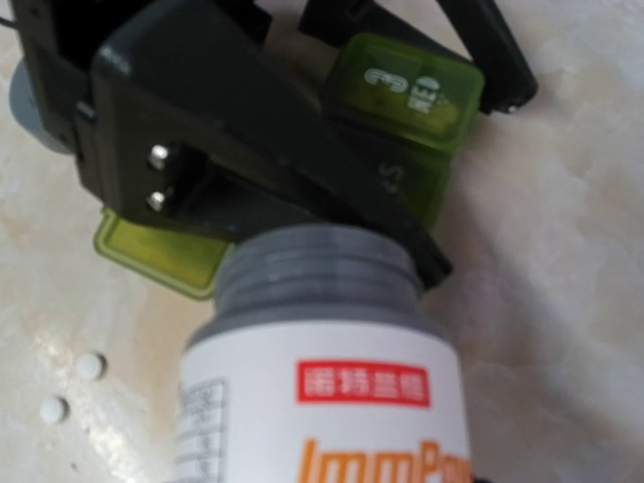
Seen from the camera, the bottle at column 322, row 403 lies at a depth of 6.6 centimetres.
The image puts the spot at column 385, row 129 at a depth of 13.3 centimetres.
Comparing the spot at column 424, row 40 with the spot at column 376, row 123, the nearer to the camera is the spot at column 376, row 123.
